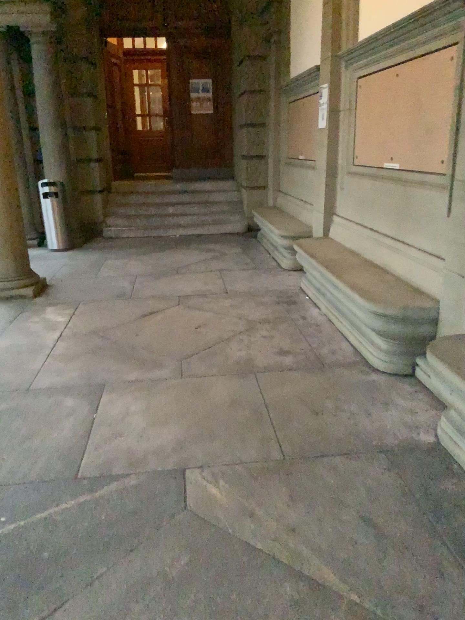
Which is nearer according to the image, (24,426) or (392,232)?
(24,426)

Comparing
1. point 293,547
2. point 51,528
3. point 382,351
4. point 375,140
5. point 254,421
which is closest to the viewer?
point 293,547

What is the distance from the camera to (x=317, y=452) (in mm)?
2543

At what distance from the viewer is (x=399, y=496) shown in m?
2.21

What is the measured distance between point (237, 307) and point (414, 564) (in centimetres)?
310

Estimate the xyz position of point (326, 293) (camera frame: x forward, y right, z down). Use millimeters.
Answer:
(4418, 819, -87)

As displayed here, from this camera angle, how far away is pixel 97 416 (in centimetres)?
293

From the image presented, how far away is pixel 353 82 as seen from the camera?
4.76 m

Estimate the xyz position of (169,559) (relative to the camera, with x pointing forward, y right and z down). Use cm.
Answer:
(191, -23, 95)

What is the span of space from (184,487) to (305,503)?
1.78 ft

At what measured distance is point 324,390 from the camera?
126 inches

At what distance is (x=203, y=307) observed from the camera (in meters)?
4.78

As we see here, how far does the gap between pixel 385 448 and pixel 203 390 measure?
1.17 metres

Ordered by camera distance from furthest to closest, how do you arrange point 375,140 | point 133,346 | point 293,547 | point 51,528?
point 375,140 > point 133,346 > point 51,528 > point 293,547

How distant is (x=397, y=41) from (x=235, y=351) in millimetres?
2561

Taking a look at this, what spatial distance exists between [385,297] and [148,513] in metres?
2.05

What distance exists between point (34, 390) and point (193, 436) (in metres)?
1.22

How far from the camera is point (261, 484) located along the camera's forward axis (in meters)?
2.32

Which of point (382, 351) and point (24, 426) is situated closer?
point (24, 426)

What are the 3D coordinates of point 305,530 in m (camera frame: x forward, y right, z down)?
(2.04, 0.29, 0.90)

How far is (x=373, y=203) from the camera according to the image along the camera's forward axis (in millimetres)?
4406

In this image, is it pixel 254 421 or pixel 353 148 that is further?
pixel 353 148

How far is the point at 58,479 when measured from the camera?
2.39m
